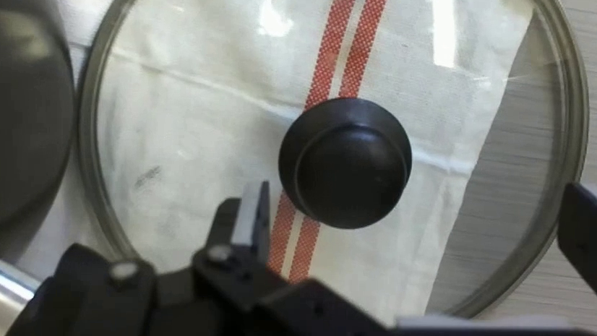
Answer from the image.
Q1. Camera-to-spot at pixel (202, 178) range in inches? Tell me briefly.
A1. About 11.0 inches.

Q2. Need depth of the upright knob at (347, 163) from the camera. Measure in inches. Tell me briefly.
A2. It's 9.0 inches away.

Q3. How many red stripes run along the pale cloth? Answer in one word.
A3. Two

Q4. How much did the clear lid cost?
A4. The photo can't tell me what the lid cost.

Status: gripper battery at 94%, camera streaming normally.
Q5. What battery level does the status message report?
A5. 94%

Q6. Not the pixel distance, the real one: how far is the upright knob at (347, 163) from the spot at pixel (202, 178) in inches? Tell me briefly.
A6. I get 3.5 inches.

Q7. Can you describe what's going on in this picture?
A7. A round, see-through lid with a black knob and a metal rim lies on a pale cloth with red stripes, over a greyish surface. Dark gripper parts reach in from the bottom of the view, and a dark rounded object sits at the left edge.

